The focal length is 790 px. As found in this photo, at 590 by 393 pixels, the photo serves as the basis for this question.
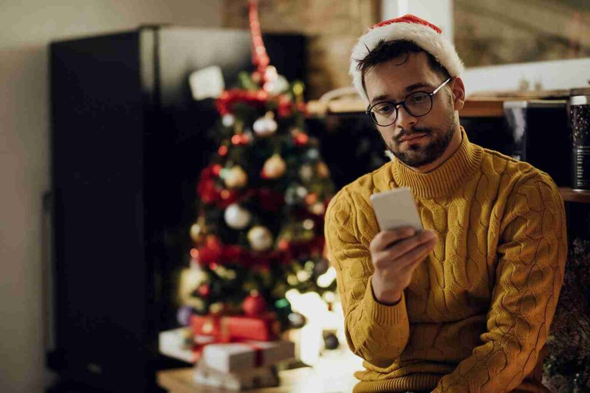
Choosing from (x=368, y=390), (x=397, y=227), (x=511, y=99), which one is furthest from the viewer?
(x=511, y=99)

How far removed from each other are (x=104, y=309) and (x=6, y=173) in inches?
32.8

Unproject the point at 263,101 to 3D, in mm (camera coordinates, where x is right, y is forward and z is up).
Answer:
(-123, 3107, 373)

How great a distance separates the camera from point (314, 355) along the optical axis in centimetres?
304

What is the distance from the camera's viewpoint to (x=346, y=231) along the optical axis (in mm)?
1709

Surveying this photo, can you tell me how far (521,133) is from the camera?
1.98m

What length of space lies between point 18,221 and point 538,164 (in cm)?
260

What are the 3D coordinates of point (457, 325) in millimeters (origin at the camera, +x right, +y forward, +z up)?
(325, 1578, -257)

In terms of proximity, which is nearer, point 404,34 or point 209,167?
point 404,34

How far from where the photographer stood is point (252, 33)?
3.47 metres

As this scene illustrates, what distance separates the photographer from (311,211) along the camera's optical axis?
10.1ft

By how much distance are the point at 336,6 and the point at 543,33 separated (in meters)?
1.30

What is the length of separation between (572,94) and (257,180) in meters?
1.50

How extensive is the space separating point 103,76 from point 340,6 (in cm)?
109

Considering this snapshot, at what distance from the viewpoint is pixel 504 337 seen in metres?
1.48

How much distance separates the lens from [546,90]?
7.63 ft

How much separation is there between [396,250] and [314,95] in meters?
2.40

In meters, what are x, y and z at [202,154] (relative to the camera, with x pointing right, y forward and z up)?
(-0.39, 3.39, 0.18)

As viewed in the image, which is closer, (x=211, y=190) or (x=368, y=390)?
(x=368, y=390)

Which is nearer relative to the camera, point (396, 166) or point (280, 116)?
point (396, 166)

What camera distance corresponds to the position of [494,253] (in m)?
1.54

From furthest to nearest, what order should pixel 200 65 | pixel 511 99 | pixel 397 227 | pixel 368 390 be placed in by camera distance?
1. pixel 200 65
2. pixel 511 99
3. pixel 368 390
4. pixel 397 227

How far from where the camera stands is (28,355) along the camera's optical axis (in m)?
3.78
